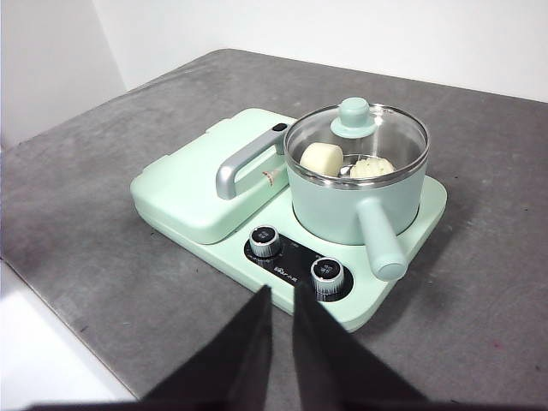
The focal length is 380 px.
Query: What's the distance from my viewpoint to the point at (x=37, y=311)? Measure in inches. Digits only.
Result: 19.1
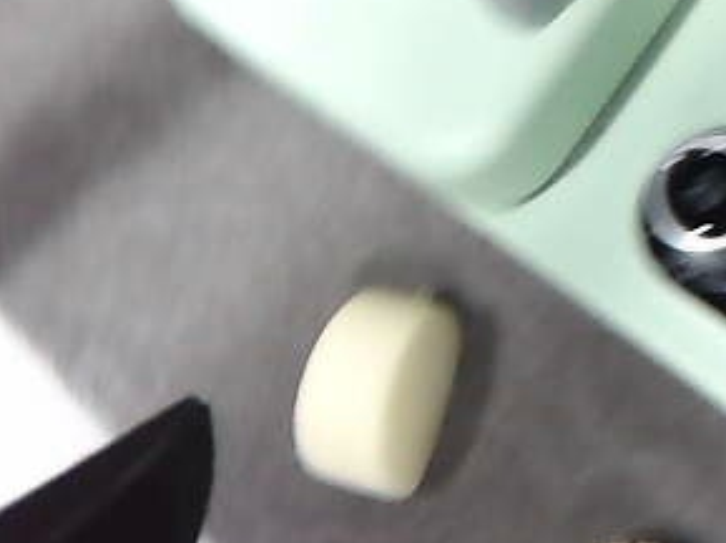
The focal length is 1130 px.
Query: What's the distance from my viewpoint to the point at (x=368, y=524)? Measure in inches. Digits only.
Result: 15.4
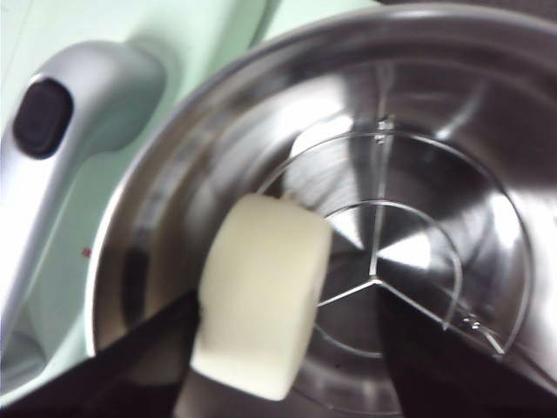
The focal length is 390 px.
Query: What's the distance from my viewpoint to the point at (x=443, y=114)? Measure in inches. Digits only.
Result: 5.0
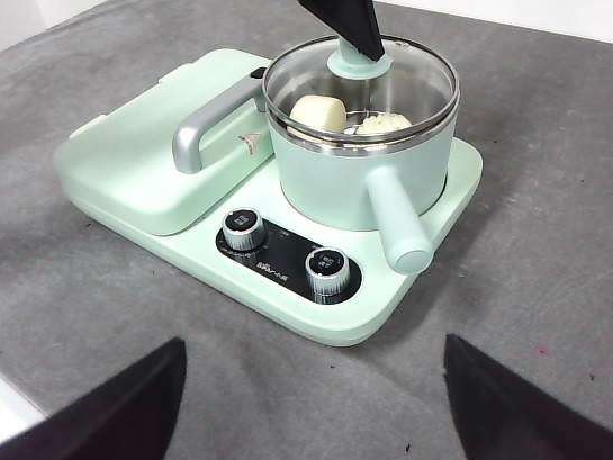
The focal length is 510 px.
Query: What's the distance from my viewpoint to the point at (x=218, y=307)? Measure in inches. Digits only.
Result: 17.7
